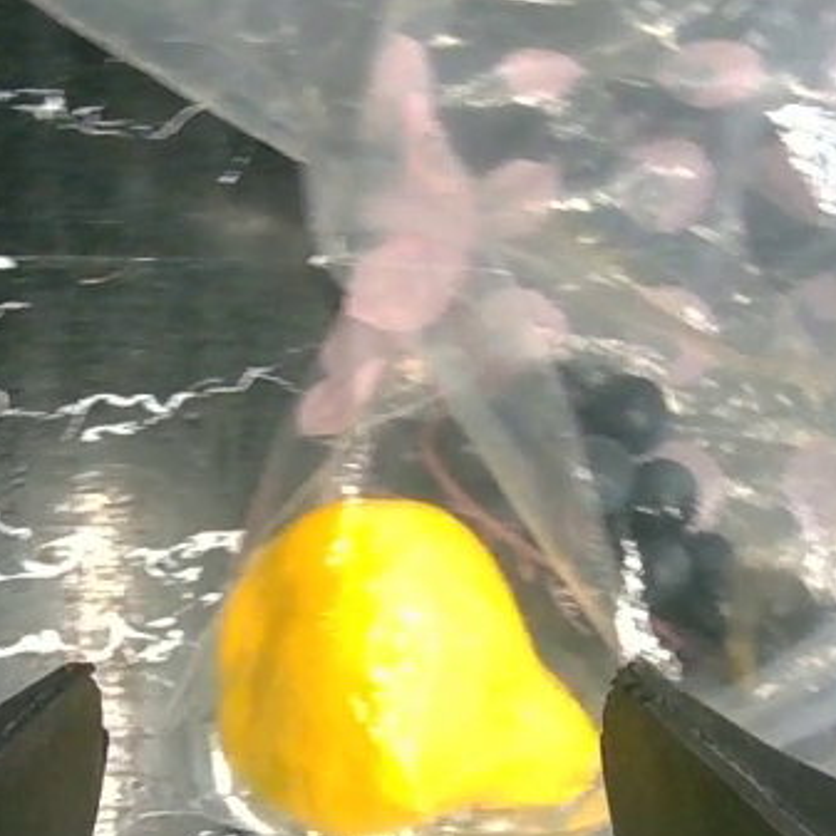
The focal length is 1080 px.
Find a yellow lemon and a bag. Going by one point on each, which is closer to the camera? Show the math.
Yellow lemon: at (403, 720), depth ≈ 21.1 cm
Bag: at (790, 209), depth ≈ 28.2 cm
Compare the depths: 21.1 < 28.2
Answer: yellow lemon
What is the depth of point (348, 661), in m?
0.214
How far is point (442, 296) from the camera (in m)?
0.280
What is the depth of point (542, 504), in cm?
27.9
